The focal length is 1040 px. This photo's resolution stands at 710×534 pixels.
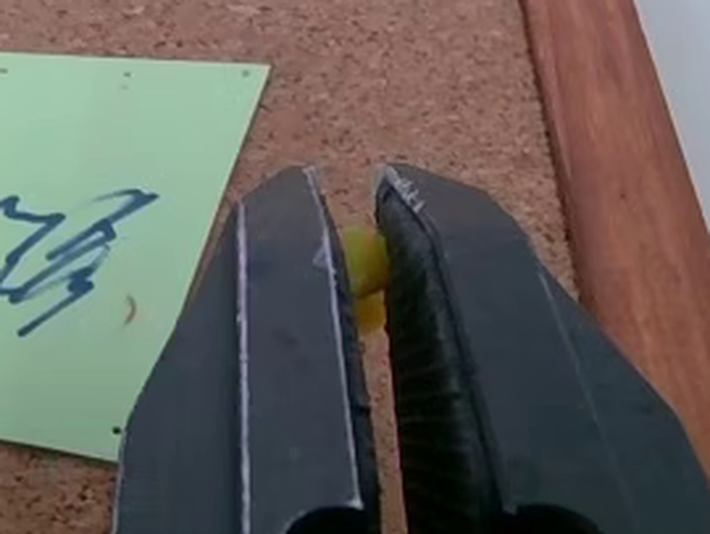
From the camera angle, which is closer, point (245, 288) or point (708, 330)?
point (245, 288)

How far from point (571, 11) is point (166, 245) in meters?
0.084

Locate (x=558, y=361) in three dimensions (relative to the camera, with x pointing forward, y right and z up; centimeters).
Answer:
(7.1, 1.3, -0.6)

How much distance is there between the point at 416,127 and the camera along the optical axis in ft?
0.554

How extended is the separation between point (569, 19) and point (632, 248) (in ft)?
0.173

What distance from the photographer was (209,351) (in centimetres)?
7.2

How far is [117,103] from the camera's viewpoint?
0.173 metres

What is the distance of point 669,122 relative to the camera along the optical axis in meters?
0.166

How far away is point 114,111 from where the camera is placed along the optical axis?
0.172m

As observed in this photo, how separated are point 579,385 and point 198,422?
0.080ft

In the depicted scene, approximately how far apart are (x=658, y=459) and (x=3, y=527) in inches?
3.42

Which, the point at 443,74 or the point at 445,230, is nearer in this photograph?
the point at 445,230

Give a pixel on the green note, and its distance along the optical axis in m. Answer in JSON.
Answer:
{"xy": [46, 259], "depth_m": 0.152}

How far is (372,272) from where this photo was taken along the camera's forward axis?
0.091 meters

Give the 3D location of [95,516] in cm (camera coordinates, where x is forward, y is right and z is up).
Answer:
(12.6, -3.2, -3.0)

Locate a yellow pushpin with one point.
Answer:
(361, 264)

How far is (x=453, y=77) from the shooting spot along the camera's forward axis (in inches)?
6.94

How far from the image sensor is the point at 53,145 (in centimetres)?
16.7

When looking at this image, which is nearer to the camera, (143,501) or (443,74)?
(143,501)
